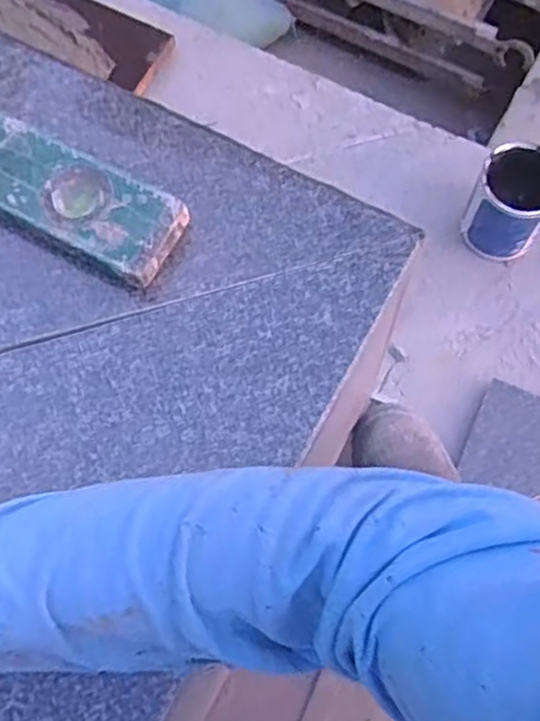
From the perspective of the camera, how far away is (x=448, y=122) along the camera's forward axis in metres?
1.957

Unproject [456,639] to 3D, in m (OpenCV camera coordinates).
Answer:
(0.065, 0.096, 0.231)

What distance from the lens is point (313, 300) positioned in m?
0.421

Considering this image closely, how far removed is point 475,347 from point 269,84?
509 millimetres

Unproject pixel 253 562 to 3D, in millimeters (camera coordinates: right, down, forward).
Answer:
(-7, 86, 286)

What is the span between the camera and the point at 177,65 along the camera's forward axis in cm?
107.0

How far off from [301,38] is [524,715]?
2.154 metres

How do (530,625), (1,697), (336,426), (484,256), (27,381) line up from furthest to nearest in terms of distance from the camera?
(484,256) → (336,426) → (27,381) → (1,697) → (530,625)

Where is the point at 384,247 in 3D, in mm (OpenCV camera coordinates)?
(73, -71, 427)

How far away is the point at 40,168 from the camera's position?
0.434m

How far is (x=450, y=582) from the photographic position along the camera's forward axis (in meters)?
0.245

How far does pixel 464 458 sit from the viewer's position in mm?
812

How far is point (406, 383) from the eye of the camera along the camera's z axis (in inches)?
33.98

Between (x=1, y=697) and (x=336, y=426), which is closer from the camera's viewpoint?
(x=1, y=697)

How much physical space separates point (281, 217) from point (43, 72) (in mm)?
208

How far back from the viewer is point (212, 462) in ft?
1.283

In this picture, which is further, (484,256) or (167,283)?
(484,256)

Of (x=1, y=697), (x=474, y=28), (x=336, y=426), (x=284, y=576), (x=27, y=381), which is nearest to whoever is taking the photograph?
(x=284, y=576)

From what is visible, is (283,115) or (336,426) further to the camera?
(283,115)

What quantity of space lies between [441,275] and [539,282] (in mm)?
134

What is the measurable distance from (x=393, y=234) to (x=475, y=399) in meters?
0.477

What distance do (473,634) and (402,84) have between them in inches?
79.39

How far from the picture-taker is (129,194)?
424 mm
